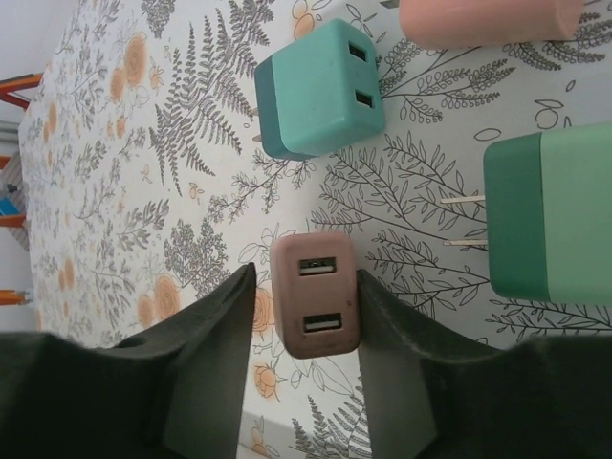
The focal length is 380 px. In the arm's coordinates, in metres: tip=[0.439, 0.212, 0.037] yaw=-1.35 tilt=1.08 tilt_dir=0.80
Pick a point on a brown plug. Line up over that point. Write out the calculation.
Brown plug: at (316, 306)
Spot straight below the gripper: (340, 270)
Error right in the picture ≈ 0.022 m (as if seen from straight overhead; perspective puts the point's pixel left of the landing spot)
Error up in the picture ≈ -0.006 m
Picture right, in the arm's axes = (cos(yaw), sin(yaw)) = (cos(-1.35), sin(-1.35)) = (0.219, -0.976)
Picture up, in the arm's axes = (-sin(yaw), cos(yaw)) = (0.976, 0.219)
Move = error right * picture right + error up * picture up = 0.022 * (0.219, -0.976) + (-0.006) * (0.976, 0.219) = (-0.001, -0.023) m
New position = tip + move = (0.439, 0.212) + (-0.001, -0.023) = (0.438, 0.189) m
Distance to move = sqrt((-0.001)^2 + (-0.023)^2) = 0.023 m
Lined up before moving (within 0.02 m)? 0.023 >= 0.02, so no
